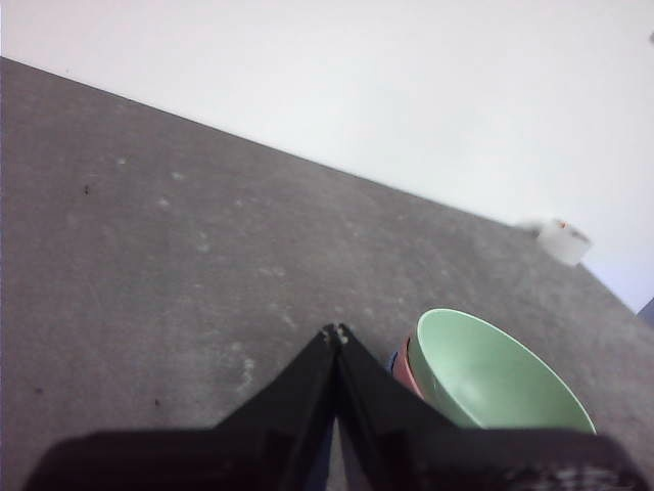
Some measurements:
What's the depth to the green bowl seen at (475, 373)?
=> ~16.5 inches
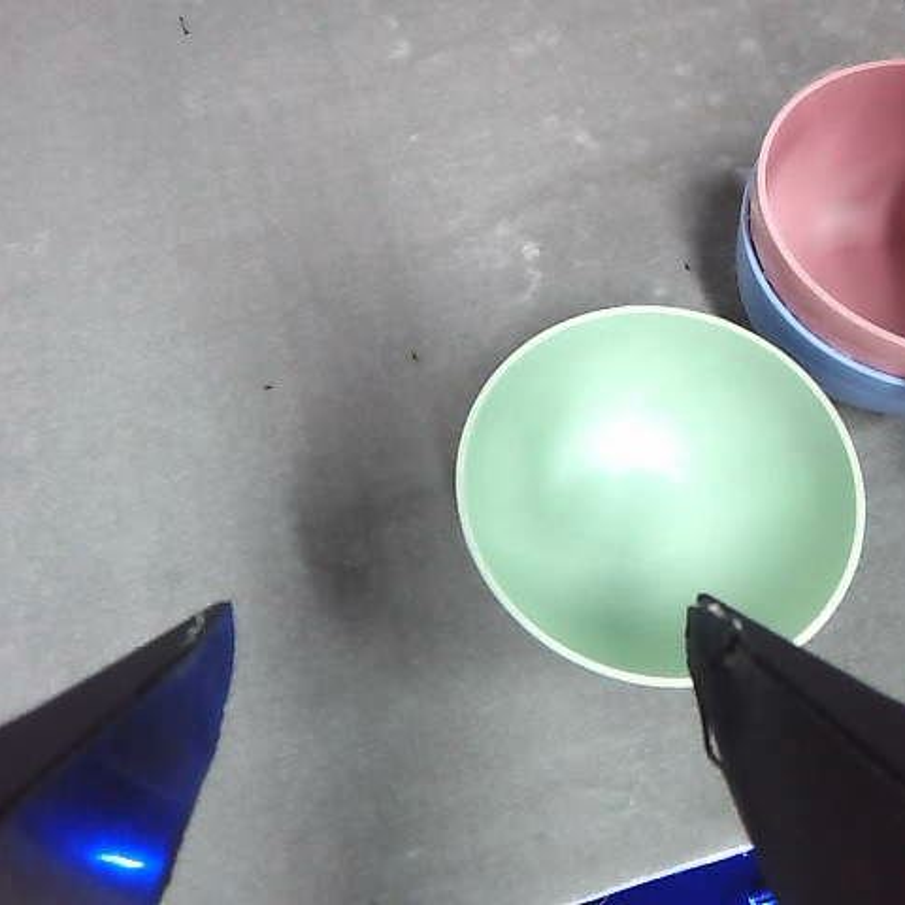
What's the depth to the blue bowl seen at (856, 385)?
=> ~13.8 inches
